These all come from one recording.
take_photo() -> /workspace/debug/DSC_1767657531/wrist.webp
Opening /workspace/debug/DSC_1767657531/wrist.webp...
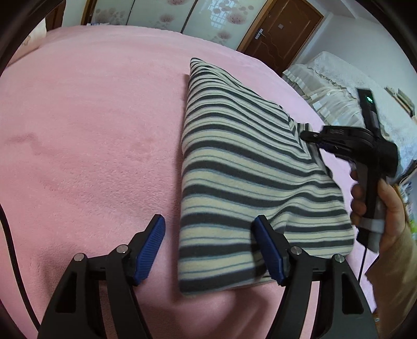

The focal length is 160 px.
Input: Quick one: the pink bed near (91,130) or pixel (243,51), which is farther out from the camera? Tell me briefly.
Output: Pixel (243,51) is further.
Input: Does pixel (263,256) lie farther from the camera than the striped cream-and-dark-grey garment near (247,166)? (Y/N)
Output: N.
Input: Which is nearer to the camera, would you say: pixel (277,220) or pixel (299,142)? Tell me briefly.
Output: Pixel (277,220) is closer to the camera.
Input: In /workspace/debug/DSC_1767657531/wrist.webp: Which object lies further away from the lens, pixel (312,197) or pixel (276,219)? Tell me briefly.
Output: The farther one is pixel (312,197).
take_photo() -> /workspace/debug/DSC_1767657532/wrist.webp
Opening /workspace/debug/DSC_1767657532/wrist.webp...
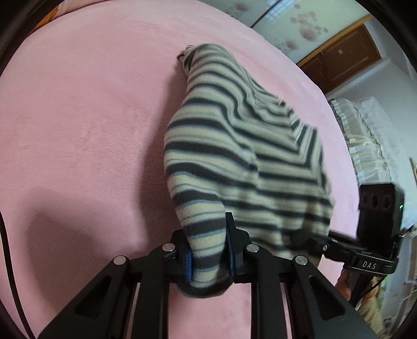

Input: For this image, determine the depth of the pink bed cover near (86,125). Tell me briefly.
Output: Its depth is about 12.6 centimetres.
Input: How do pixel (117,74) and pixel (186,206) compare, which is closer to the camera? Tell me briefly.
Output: Pretty sure it's pixel (186,206).
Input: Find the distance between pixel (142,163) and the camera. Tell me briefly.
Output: It's roughly 14.6 centimetres from the lens.
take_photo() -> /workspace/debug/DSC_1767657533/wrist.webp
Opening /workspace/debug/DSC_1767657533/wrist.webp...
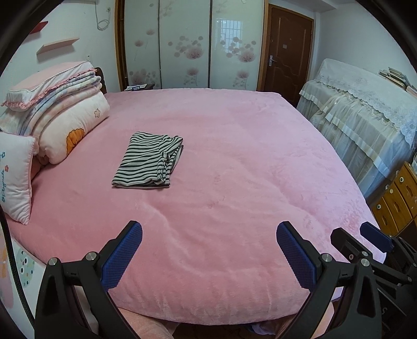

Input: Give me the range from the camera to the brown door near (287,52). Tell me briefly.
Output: Estimated at 193.4 centimetres.
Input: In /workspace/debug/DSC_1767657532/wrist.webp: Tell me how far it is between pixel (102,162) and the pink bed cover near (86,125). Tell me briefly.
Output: approx 4.9 centimetres
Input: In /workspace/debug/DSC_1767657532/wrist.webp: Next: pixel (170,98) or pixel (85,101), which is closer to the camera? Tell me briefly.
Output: pixel (85,101)
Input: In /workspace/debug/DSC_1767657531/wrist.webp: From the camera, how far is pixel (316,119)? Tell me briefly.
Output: It's 54.7 centimetres away.
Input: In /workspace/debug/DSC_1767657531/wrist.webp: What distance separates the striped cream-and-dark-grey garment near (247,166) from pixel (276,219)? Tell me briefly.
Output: Looks like 5.2 centimetres.
